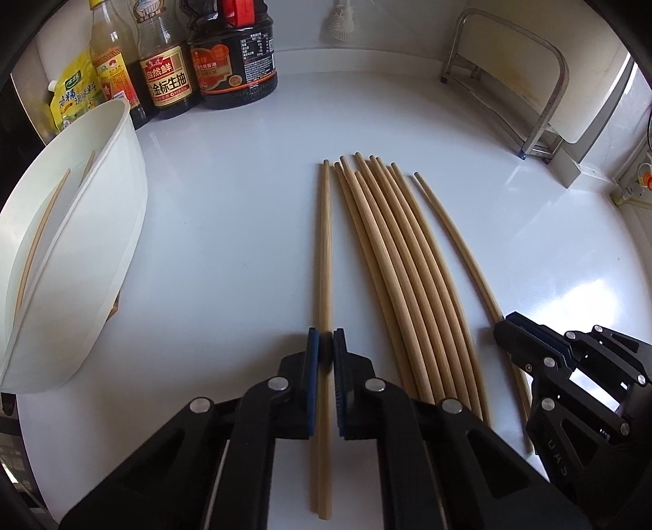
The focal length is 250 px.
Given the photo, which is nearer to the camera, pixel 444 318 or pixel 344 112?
pixel 444 318

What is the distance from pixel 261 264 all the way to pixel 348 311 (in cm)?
5.9

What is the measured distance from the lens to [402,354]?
12.3 centimetres

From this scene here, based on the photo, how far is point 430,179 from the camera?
18.4cm

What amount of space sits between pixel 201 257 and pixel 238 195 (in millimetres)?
54

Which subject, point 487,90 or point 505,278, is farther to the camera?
point 487,90

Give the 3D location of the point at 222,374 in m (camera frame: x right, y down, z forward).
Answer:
(-0.055, 0.055, 0.118)

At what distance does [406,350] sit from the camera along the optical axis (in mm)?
124

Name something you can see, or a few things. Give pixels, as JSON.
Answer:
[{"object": "white bowl", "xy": [102, 228]}, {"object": "metal rack", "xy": [546, 106]}, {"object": "bottles", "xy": [165, 69]}, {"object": "yellow pouch", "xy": [75, 94]}]

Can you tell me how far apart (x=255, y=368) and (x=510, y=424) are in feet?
0.533

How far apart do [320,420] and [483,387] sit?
94 millimetres

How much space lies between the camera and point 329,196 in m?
0.168

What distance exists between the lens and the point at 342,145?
0.647ft

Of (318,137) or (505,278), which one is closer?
(505,278)

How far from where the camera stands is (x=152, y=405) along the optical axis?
105 millimetres

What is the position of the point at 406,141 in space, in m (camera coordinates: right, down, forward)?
(0.078, -0.126, 0.206)

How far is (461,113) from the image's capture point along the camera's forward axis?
0.822 feet

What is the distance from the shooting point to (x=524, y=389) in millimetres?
111
